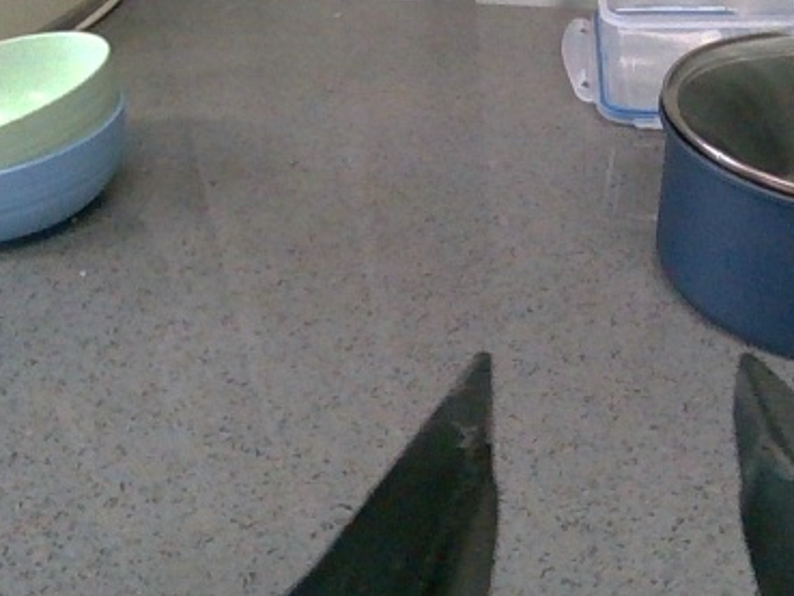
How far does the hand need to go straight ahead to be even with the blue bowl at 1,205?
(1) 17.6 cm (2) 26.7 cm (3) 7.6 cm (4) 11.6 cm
2
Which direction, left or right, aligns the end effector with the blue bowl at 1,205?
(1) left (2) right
1
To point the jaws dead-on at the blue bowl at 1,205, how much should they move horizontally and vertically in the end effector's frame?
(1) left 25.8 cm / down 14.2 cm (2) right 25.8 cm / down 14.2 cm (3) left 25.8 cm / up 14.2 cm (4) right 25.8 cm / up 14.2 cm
1
